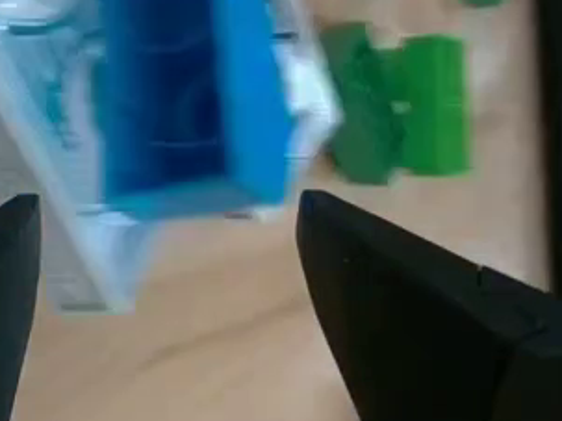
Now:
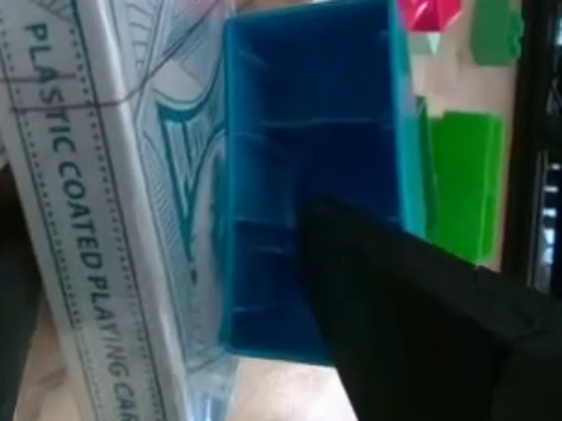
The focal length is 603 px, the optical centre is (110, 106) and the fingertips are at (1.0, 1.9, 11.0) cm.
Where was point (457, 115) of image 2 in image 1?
[413, 41]
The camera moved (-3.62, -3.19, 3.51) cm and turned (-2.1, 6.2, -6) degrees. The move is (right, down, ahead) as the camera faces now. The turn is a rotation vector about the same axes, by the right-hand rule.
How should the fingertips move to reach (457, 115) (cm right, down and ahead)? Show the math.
Same point in image 1: (413, 41)
Lens distortion: small
Corrected for the turn = (413, 41) rotated by (2.1, -6.2, 6) degrees = (342, 50)
Disparity in x = 342 - 457 = -115 px
Pixels from centre = 342 - 110 = 232 px
Depth = (focal length * move right - pixels from centre * move ahead) / disparity = (603 * (-3.62) - 232 * 3.51) / (-115) = (-2182.86 - 814.32) / (-115) = -2997.18 / (-115) = 26.1 cm
Right of the camera = (x - centre x) * depth / focal length = (457 - 110) * 26.1 / 603 = 15.0 cm
Down from the camera = (y - centre y) * depth / focal length = (115 - 106) * 26.1 / 603 = 0.4 cm
From the fingertips = (right, down, depth) - fingertips = (15.0, 0.4, 26.1) - (1.0, 1.9, 11.0) = (14.0, -1.5, 15.1) cm
Is that point where the fingertips would close? no
